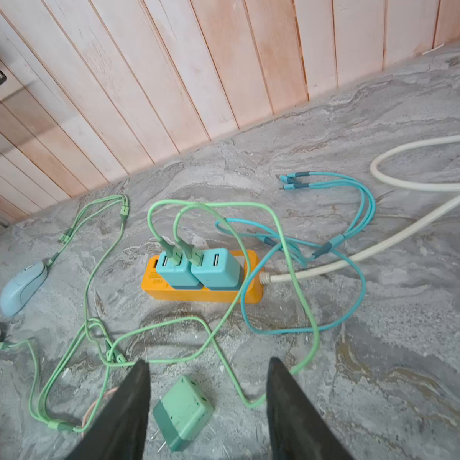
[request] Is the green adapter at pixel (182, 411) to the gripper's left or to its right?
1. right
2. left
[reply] 2
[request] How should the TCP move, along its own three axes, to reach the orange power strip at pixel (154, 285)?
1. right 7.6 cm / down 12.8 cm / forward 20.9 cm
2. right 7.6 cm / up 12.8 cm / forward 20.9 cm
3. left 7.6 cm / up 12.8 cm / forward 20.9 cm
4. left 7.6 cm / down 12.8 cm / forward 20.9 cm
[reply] 4
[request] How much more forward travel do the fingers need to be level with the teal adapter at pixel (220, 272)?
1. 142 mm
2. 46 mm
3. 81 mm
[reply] 1
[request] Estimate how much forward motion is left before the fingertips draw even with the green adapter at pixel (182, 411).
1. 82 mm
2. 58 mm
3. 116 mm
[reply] 1
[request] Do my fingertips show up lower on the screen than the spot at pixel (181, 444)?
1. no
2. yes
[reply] 1
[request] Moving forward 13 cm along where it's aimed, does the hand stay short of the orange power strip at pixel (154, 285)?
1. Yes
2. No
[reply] 1
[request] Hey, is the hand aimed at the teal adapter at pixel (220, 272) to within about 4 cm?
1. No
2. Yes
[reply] 1
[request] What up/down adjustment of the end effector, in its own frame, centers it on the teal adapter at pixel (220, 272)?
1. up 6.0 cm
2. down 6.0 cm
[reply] 2
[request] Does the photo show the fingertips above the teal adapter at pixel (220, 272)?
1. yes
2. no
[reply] 2
